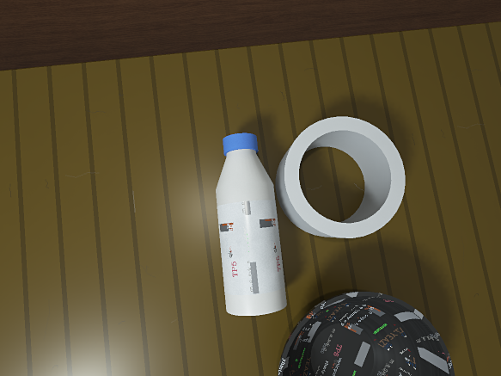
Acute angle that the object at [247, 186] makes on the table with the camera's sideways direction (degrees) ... 84
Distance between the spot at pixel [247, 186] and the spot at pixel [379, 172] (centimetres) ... 11.9
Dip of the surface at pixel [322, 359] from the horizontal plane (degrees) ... 0
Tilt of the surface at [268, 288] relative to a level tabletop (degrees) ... 22
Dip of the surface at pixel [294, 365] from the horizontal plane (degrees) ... 50
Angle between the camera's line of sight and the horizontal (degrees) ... 81
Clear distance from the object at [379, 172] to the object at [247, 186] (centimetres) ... 0.6
